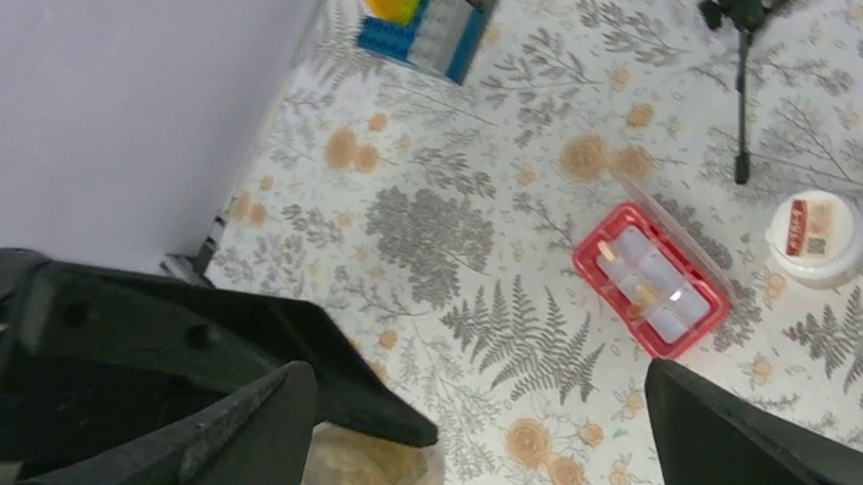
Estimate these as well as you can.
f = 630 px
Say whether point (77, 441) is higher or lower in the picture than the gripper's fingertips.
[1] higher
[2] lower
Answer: 2
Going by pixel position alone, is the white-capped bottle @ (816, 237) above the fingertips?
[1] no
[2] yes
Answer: 2
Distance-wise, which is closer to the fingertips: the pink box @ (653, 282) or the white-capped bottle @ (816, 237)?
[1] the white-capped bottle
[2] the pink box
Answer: 1
